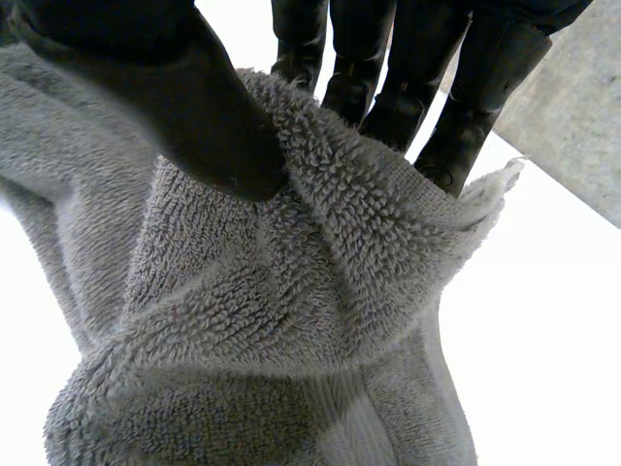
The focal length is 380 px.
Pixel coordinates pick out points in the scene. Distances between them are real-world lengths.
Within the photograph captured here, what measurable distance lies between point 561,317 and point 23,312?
1.791 feet

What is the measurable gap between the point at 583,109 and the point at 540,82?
0.077 meters

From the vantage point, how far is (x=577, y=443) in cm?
36.0

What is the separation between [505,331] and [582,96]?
0.399m

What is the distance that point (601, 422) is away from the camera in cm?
37.7

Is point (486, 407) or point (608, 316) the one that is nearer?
point (486, 407)

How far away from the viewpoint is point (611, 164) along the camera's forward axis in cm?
56.1

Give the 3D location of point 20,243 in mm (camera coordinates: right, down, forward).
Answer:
(-256, 12, 339)

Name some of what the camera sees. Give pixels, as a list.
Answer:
- towel (253, 321)

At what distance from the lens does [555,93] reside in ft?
1.945

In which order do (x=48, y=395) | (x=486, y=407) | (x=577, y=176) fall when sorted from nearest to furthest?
1. (x=48, y=395)
2. (x=486, y=407)
3. (x=577, y=176)

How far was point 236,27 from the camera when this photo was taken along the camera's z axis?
0.619 meters

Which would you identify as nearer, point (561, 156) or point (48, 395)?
point (48, 395)

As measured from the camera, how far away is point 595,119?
56.3 centimetres

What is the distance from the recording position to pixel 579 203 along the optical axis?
587 mm

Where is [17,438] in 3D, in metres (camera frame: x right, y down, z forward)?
(-0.203, 0.147, 0.267)

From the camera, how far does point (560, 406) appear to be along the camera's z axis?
0.378 metres

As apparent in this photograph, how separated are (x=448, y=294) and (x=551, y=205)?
27.3 centimetres
